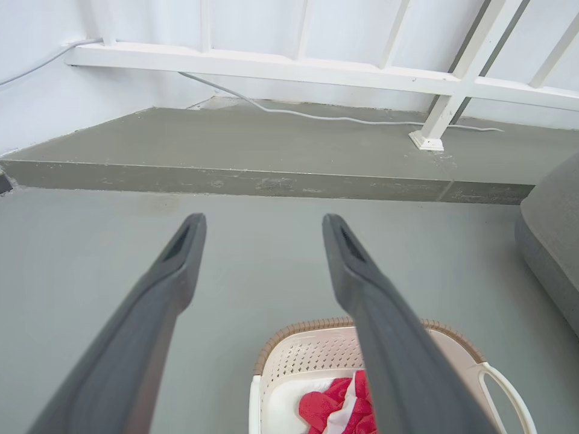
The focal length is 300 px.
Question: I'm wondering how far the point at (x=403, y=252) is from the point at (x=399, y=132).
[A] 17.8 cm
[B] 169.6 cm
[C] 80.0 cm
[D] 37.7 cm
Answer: D

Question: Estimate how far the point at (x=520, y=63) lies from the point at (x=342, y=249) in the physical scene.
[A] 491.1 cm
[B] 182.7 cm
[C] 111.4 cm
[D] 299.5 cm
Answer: C

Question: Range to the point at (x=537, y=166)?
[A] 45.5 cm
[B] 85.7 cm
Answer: B

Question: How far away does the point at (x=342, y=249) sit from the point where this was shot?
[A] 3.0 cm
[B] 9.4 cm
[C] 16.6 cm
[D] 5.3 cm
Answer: B

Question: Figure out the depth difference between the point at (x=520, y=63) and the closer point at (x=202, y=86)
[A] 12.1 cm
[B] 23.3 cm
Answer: A

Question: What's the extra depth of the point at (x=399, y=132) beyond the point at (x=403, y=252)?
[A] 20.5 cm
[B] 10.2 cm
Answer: A

